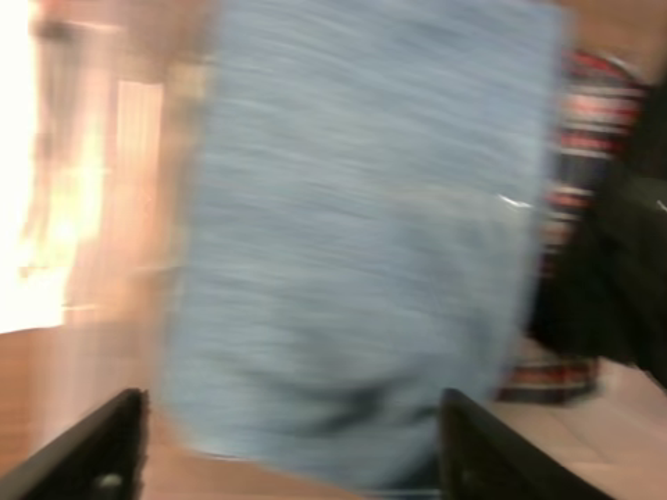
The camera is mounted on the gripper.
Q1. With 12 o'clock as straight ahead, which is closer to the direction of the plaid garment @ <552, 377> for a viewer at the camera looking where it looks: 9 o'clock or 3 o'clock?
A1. 3 o'clock.

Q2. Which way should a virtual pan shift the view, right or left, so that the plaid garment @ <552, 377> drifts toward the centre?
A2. Right.

